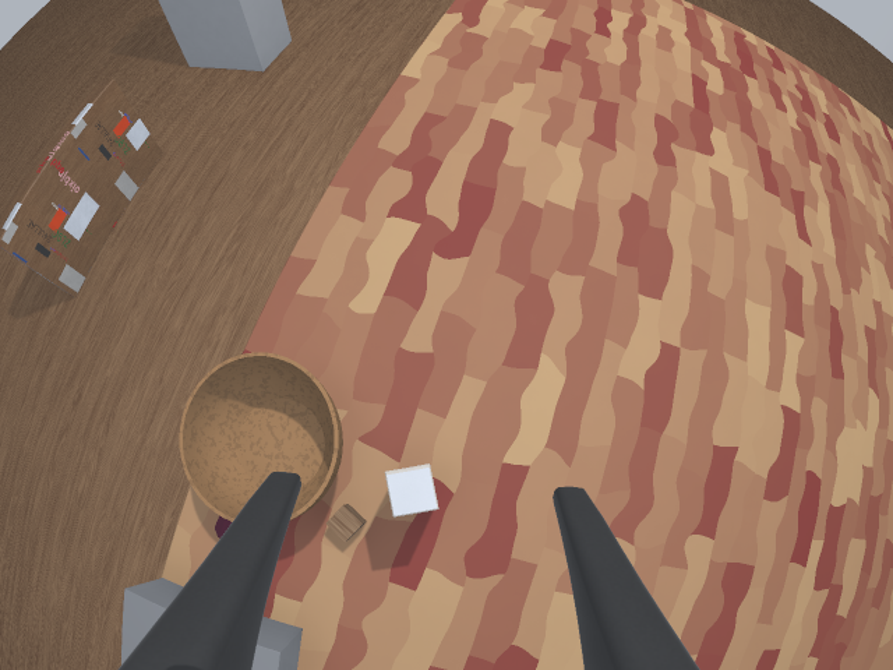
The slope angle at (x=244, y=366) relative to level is 84 deg.
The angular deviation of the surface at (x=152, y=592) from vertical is 0 deg.
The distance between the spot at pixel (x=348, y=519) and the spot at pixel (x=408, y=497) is 3 in.
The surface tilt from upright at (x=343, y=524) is 90 deg.
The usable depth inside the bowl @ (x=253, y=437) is 2 in.
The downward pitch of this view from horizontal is 71 deg.
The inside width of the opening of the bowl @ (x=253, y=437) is 5 in.
